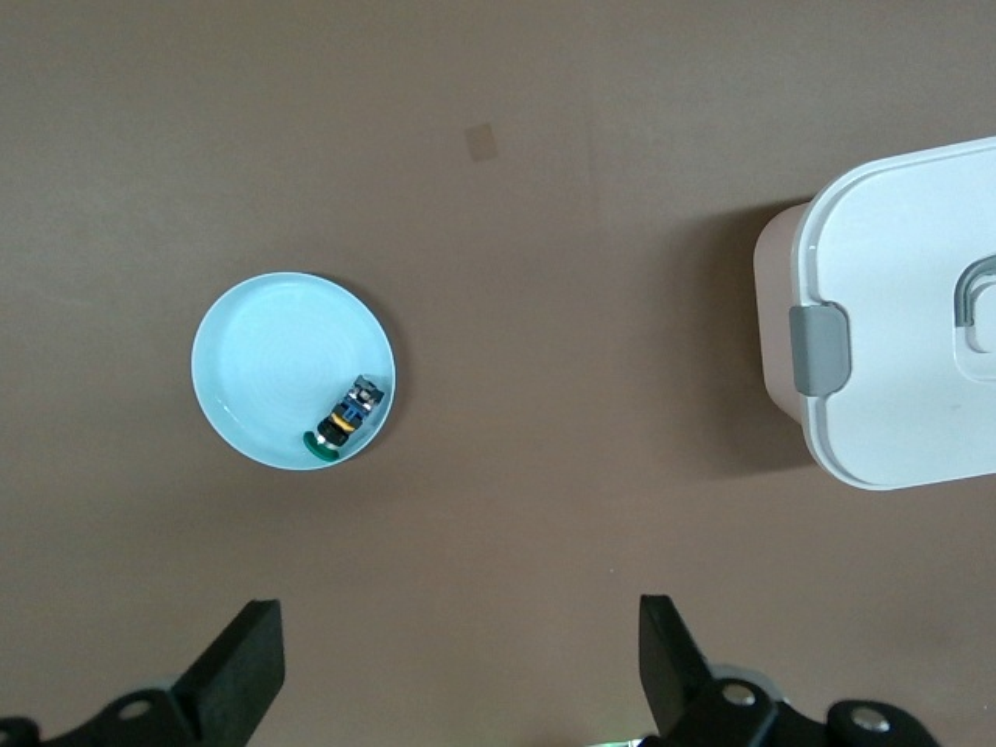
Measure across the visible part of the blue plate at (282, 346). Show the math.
True size ≈ 18.4 cm
Edges: (192, 371), (394, 371)
Size in pixels = 394 - 192 = 202 px
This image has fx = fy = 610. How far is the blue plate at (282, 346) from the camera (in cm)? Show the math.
Depth = focal length × true size / size in pixels = 610 × 18.4 / 202 = 55.6 cm
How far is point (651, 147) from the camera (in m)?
0.533
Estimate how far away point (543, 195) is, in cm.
54.0
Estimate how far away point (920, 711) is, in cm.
66.1
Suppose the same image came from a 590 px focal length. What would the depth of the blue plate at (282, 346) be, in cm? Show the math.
Depth = focal length × true size / size in pixels = 590 × 18.4 / 202 = 53.7 cm
